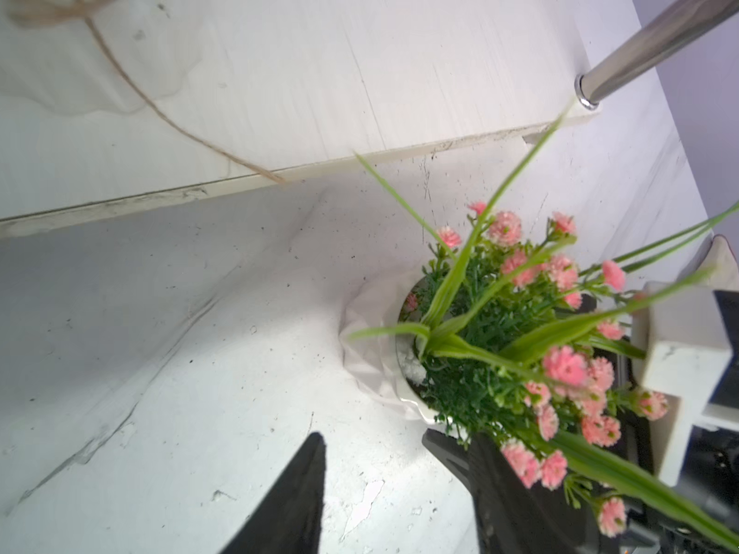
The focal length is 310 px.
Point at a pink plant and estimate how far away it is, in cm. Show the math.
Location: (504, 232)
Edges: (499, 244), (514, 213)
Span in the image = √((514 − 499)² + (244 − 213)²) = 34 px
Real span ≈ 1.2 cm
Depth = focal length × real span ÷ span in the image = 310 × 1.2 ÷ 34 = 10.9 cm
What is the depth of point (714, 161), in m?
0.49
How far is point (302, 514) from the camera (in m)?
0.07
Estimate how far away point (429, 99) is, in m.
0.20
